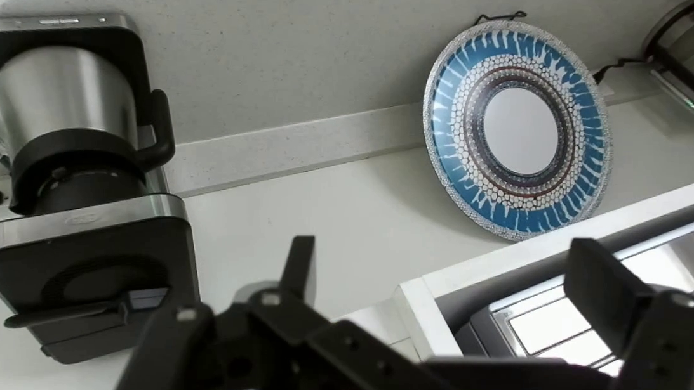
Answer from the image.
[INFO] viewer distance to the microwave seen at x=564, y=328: 34 centimeters
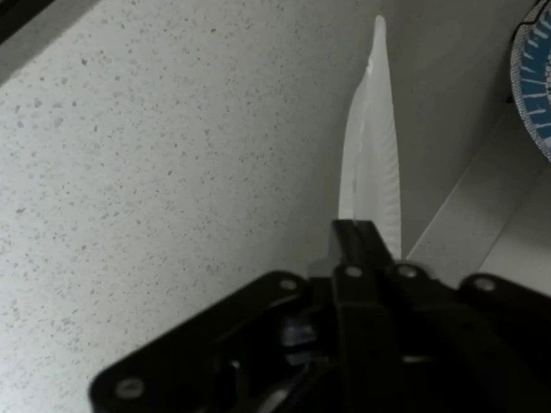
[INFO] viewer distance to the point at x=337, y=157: 49 centimeters
